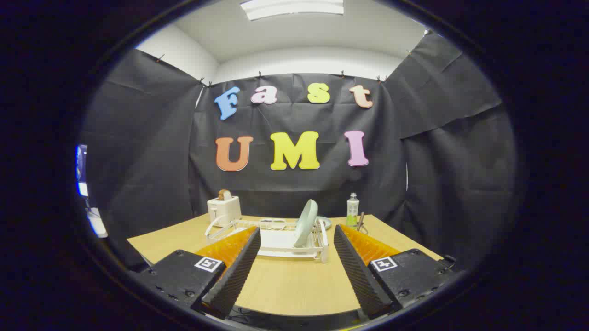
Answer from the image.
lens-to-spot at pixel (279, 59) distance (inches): 45
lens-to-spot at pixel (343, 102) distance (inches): 42
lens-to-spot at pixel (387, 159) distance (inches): 40
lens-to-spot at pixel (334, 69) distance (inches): 44
